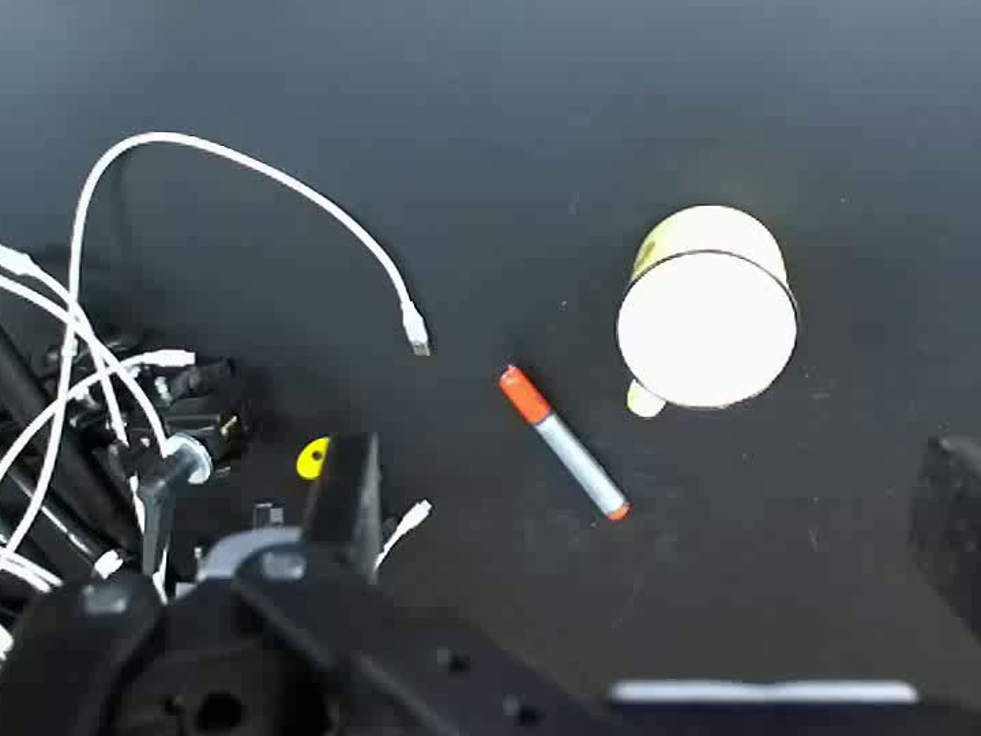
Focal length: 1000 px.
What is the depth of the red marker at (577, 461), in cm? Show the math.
True span ≈ 13.5 cm
Endpoints: (503, 371), (623, 516)
Span in the image = √((623 - 503)² + (516 - 371)²) = 188 px
Distance from the camera = focal length × true span / span in the image = 1000 × 13.5 / 188 = 71.8 cm
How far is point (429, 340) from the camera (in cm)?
67.9
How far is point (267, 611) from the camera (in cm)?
10.8
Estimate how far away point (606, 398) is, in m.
0.670
